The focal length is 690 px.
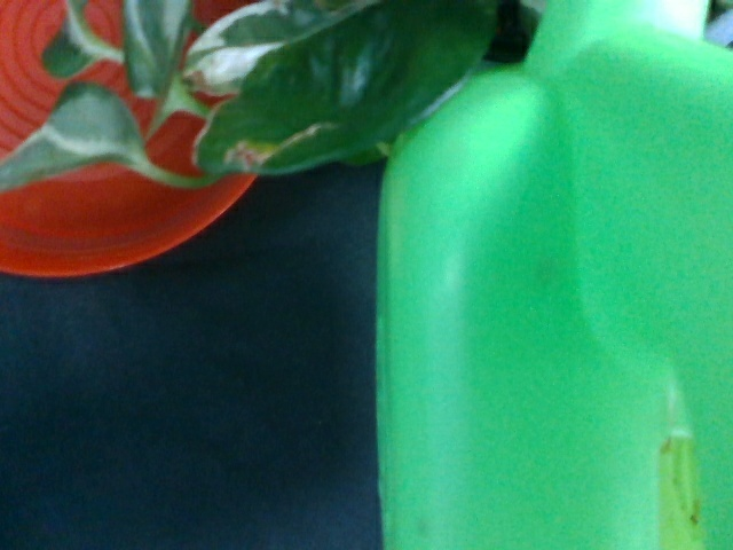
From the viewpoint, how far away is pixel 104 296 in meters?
0.273

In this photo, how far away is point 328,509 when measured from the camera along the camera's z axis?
0.897 feet

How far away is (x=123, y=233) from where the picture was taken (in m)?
0.267

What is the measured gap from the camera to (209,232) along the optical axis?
0.272m

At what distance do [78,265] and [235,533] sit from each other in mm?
119

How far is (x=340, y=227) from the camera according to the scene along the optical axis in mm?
272

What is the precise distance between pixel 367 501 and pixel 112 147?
17.9 centimetres

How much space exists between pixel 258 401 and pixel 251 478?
0.099ft

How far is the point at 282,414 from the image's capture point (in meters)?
0.273

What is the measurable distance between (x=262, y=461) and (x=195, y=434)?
0.028 meters

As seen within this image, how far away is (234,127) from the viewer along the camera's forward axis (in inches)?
4.29

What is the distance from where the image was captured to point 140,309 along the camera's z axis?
10.75 inches

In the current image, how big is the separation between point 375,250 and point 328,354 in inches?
1.77

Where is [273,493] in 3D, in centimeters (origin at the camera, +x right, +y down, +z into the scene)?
(-3.7, 8.5, 27.4)

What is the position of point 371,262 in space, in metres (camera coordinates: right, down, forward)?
(0.001, -0.005, 0.272)

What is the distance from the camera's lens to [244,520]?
0.899 ft

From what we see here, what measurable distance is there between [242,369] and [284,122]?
0.180m

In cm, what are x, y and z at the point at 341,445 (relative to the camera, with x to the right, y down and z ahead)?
(-1.0, 6.6, 27.3)
